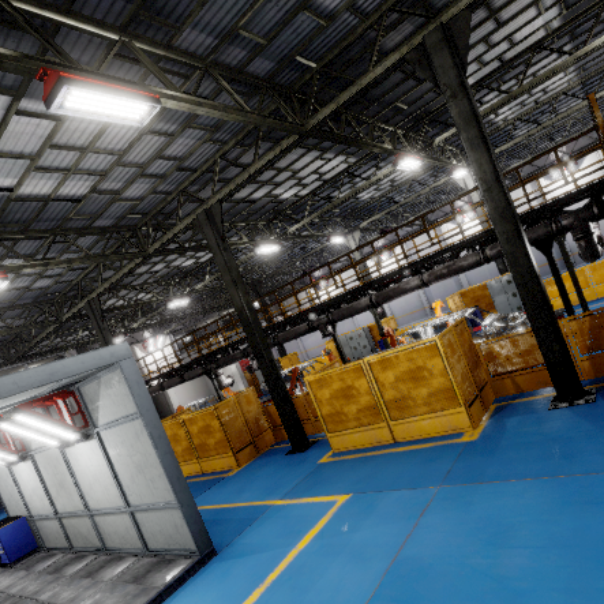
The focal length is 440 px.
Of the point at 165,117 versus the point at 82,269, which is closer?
the point at 165,117

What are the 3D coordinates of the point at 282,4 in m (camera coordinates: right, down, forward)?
(-0.35, -5.43, 8.79)

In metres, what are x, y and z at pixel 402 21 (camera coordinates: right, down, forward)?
(2.29, -6.28, 10.74)

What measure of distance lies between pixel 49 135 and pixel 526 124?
23.6 metres

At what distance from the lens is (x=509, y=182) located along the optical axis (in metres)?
36.5

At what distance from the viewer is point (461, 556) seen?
17.2 ft

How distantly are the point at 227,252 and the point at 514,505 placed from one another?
1041cm

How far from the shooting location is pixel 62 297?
19979 mm

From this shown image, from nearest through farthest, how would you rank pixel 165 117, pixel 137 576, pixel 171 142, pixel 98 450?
pixel 137 576
pixel 98 450
pixel 165 117
pixel 171 142

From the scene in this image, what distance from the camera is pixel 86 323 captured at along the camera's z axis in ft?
92.9

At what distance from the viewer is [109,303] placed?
2580 centimetres

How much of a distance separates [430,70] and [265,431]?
38.8 ft

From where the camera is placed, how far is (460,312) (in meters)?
16.4

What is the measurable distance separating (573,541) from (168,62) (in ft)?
33.4

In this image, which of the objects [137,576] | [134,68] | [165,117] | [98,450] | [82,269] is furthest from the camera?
[82,269]

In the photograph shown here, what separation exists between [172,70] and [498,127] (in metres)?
18.7

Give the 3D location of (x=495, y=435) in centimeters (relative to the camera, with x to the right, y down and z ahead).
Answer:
(395, 275, 863)

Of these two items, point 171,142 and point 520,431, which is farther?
point 171,142

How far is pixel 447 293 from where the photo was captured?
133 ft

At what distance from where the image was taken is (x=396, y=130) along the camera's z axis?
16856 mm

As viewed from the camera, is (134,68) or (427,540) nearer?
(427,540)

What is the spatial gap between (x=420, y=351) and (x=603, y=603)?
623cm

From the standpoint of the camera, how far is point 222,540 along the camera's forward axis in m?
8.63
